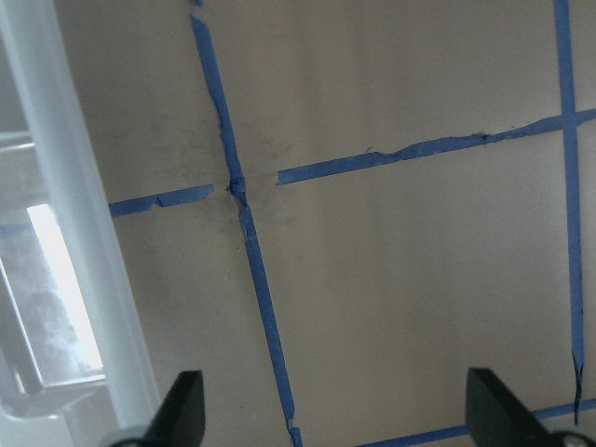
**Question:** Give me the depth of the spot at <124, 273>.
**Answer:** approximately 0.317 m

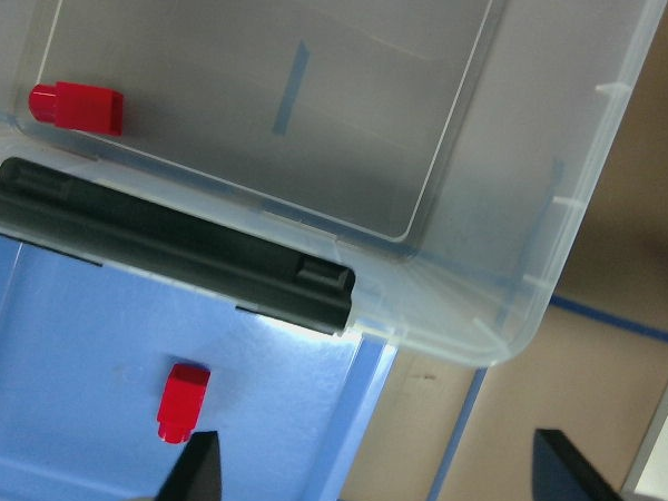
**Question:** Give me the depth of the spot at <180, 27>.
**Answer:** approximately 0.388 m

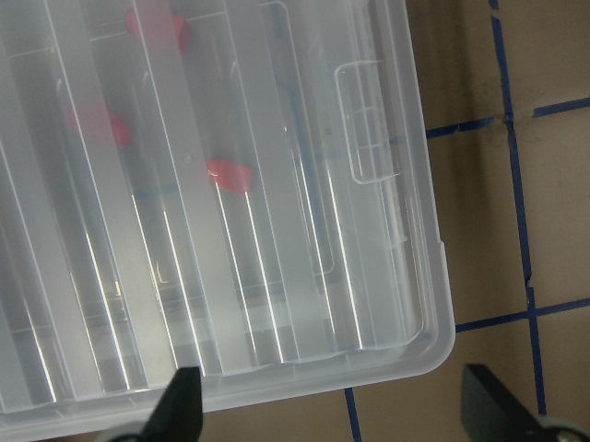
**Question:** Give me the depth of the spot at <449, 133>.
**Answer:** approximately 0.484 m

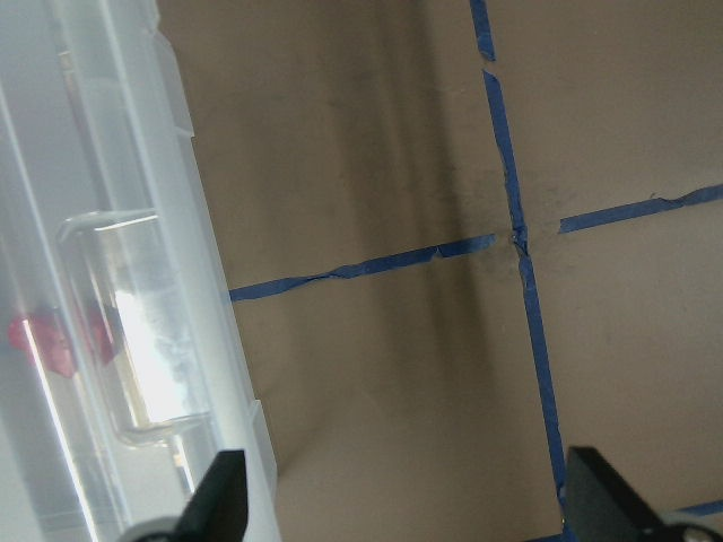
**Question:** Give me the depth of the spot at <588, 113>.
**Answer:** approximately 0.356 m

